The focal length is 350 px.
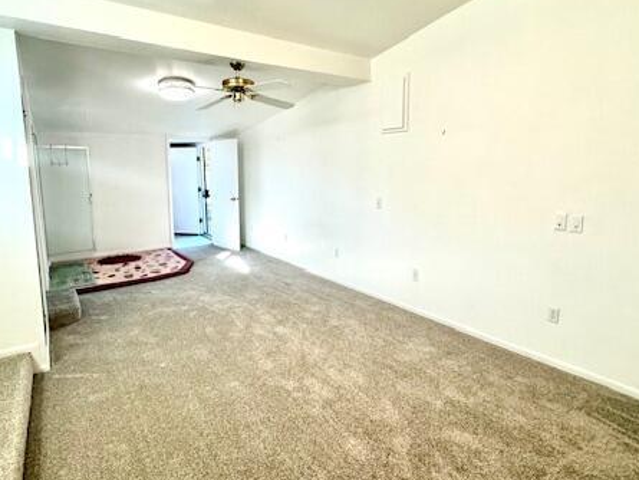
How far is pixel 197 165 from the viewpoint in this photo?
7.63 m

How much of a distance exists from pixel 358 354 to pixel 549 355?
4.42 ft

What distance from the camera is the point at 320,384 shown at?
94.1 inches

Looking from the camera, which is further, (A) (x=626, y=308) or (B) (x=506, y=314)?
(B) (x=506, y=314)

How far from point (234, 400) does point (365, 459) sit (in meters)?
0.86

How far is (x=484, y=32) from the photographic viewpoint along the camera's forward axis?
266 cm

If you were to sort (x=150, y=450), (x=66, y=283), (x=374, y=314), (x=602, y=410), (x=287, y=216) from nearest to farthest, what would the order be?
(x=150, y=450)
(x=602, y=410)
(x=374, y=314)
(x=66, y=283)
(x=287, y=216)

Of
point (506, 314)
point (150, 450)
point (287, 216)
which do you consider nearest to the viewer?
point (150, 450)

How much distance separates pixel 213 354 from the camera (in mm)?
2757

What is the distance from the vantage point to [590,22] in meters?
2.14

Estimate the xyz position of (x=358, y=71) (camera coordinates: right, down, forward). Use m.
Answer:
(0.39, -1.74, 3.52)

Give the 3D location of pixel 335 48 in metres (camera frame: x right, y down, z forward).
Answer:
(0.15, -1.83, 3.23)

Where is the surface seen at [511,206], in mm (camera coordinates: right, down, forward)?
(1447, -268, 2698)

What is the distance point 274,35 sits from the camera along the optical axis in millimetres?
2828

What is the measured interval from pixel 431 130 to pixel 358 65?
1.06 metres

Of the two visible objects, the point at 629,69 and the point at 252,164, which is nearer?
the point at 629,69

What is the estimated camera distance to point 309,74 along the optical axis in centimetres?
325

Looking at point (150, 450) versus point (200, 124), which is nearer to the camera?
point (150, 450)

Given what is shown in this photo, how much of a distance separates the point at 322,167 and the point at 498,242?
234 centimetres

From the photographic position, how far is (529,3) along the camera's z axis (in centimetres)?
239

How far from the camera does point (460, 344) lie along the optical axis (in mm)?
2937

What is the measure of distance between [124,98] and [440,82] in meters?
3.55

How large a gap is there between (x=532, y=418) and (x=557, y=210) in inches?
52.3
